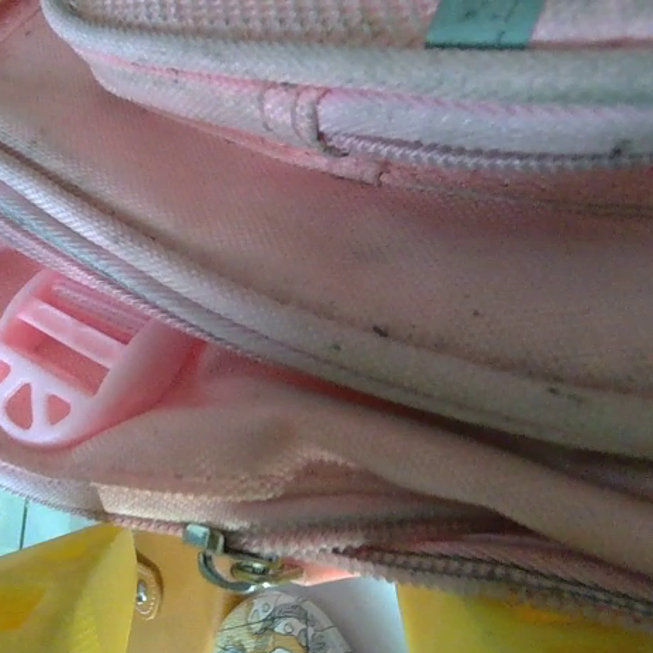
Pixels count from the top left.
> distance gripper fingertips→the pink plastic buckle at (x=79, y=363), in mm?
About 44 millimetres.
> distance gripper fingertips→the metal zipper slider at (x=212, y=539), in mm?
About 16 millimetres.
